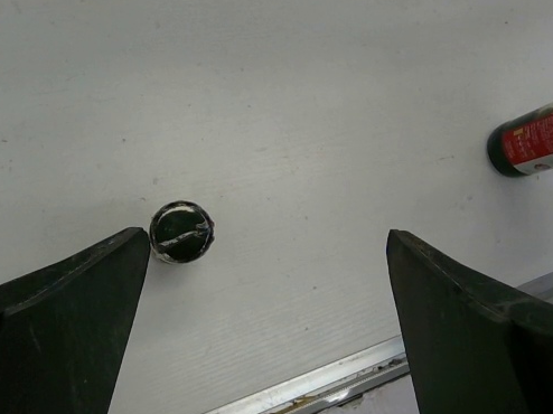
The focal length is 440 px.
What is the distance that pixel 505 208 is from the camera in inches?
19.04

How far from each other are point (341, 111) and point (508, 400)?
40.0 centimetres

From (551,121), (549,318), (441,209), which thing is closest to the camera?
(549,318)

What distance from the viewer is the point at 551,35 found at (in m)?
0.54

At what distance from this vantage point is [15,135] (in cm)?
36.6

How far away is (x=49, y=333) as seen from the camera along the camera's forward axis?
0.09m

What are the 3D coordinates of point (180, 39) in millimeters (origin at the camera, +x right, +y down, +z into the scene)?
(-92, -161, 415)

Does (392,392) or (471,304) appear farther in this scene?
(392,392)

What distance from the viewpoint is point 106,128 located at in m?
0.39

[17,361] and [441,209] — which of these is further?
[441,209]

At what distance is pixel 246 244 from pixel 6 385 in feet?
1.08

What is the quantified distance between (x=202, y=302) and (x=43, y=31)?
0.28m

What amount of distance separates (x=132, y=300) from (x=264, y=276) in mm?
269

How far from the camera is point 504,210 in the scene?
0.48 meters

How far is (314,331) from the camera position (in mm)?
409

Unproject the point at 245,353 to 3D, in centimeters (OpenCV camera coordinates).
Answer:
(-2.7, 12.8, 39.1)

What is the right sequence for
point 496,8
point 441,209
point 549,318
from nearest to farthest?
1. point 549,318
2. point 441,209
3. point 496,8

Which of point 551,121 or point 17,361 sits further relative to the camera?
point 551,121

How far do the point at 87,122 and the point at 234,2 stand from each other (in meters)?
0.19

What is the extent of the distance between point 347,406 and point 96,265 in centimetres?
35.6

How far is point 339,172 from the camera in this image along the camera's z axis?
1.438 ft

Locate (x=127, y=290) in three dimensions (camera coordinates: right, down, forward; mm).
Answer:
(-45, 25, 133)

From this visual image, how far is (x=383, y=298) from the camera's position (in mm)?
431
